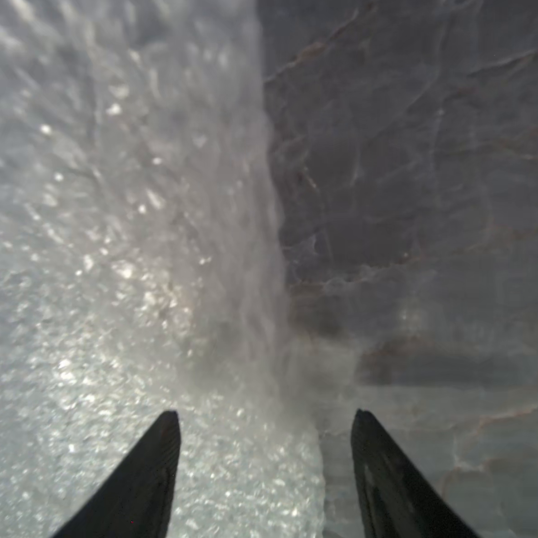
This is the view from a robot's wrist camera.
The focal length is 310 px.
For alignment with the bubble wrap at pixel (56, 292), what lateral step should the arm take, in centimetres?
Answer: left by 8.3
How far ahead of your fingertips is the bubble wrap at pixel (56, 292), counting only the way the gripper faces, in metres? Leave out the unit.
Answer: 0.039
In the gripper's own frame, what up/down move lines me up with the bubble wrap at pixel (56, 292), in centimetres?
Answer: up by 2.2
